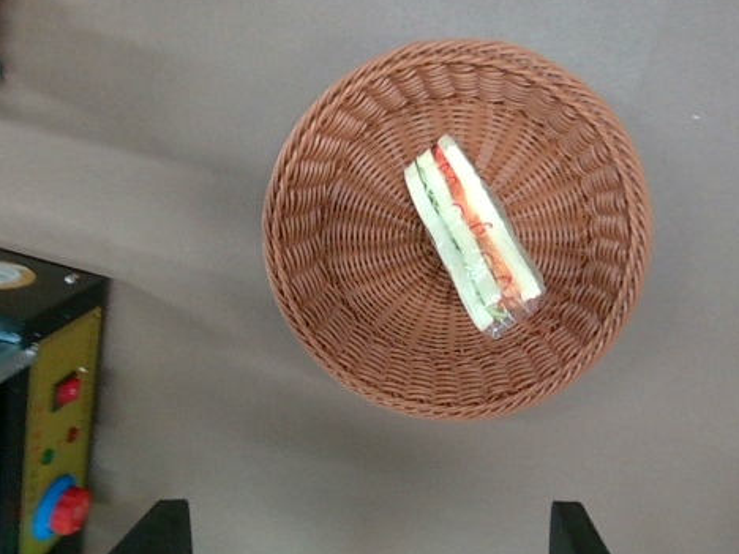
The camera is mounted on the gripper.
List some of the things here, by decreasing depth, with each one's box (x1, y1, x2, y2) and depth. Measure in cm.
brown wicker basket: [264, 39, 651, 418]; 52.1 cm
plastic bread bag: [404, 136, 545, 338]; 40.8 cm

